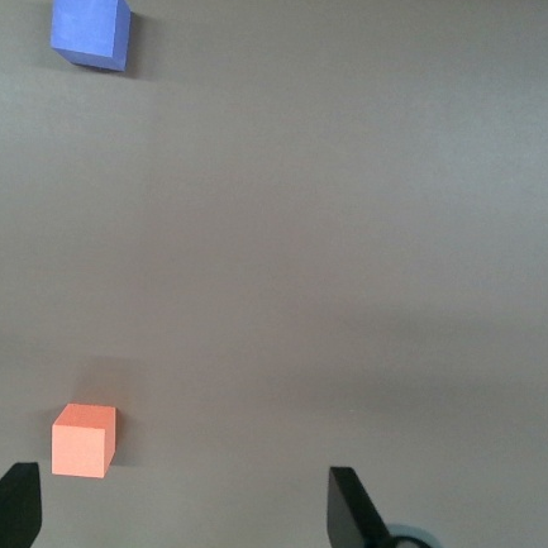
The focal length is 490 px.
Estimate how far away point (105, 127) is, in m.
0.537
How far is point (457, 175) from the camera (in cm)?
54.7
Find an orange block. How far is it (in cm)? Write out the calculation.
Location: (82, 441)
Edge pixels: (82, 476), (84, 404)
Size in the image = √((84 − 82)² + (476 − 404)²) = 72 px
Actual size ≈ 8.4 cm
Distance = focal length × actual size ÷ size in the image = 490 × 8.4 ÷ 72 = 57.2 cm
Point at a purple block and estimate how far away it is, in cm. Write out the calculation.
Location: (90, 31)
Edge pixels: (50, 26), (129, 32)
Size in the image = √((129 − 50)² + (32 − 26)²) = 79 px
Actual size ≈ 7.7 cm
Distance = focal length × actual size ÷ size in the image = 490 × 7.7 ÷ 79 = 47.8 cm
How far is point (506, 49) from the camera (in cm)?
51.8
